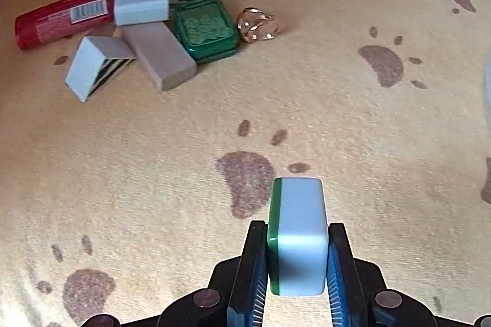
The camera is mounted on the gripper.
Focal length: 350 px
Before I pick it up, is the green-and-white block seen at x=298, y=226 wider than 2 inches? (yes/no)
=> no
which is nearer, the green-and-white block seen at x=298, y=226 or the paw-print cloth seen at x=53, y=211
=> That's the green-and-white block.
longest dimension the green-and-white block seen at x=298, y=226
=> around 4.3 centimeters
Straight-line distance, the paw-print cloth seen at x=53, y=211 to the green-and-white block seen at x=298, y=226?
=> Roughly 18.4 centimeters in a straight line.
